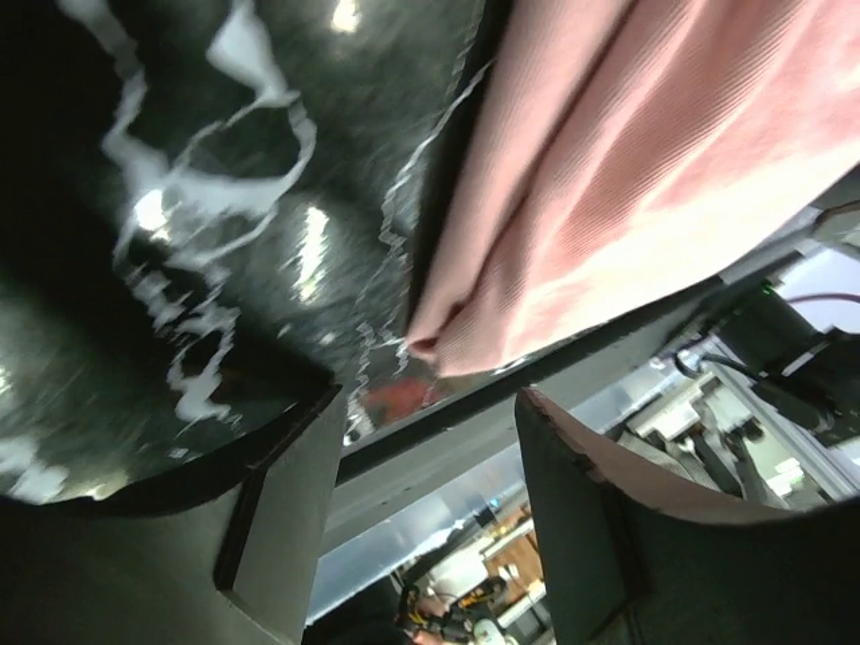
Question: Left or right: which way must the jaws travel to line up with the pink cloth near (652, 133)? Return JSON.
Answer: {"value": "right"}

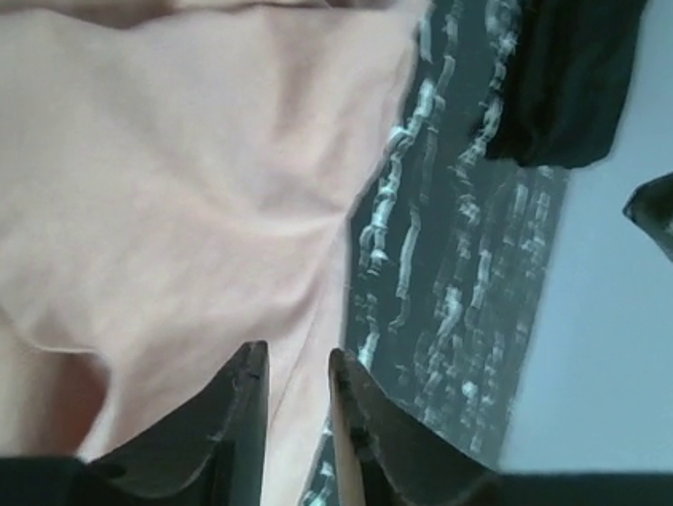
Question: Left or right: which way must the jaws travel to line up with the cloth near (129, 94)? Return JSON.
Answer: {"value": "left"}

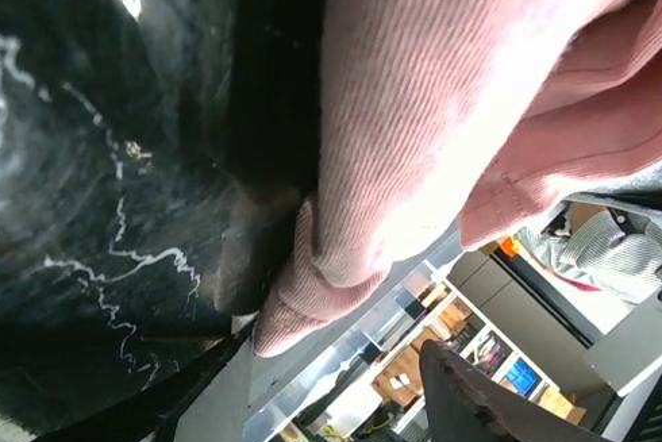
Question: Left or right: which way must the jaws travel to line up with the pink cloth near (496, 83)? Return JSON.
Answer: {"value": "right"}

